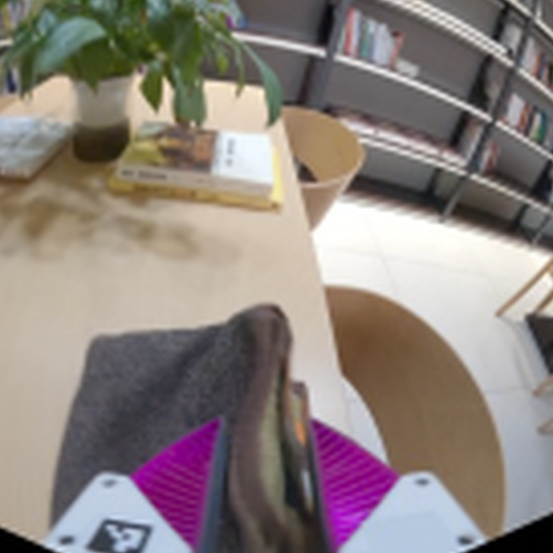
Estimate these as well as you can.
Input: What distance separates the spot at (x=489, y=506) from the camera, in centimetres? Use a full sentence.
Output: From where the picture was taken, the spot at (x=489, y=506) is about 25.1cm away.
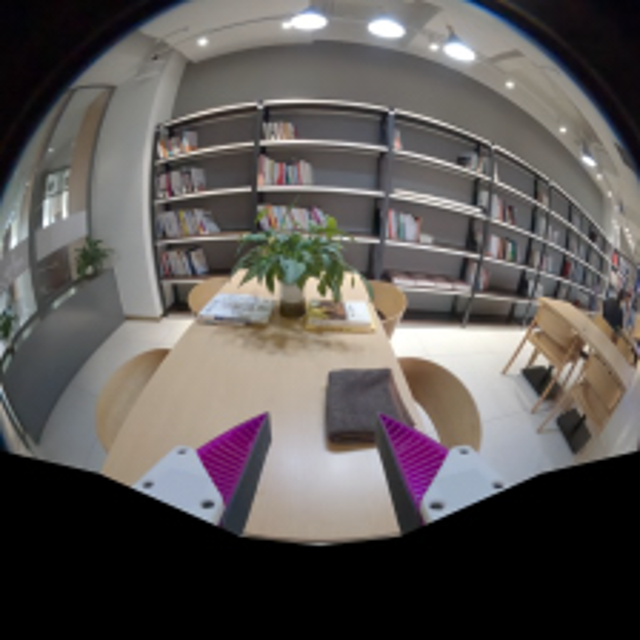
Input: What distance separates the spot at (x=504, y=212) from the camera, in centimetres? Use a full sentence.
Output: From where the picture was taken, the spot at (x=504, y=212) is about 187.2cm away.
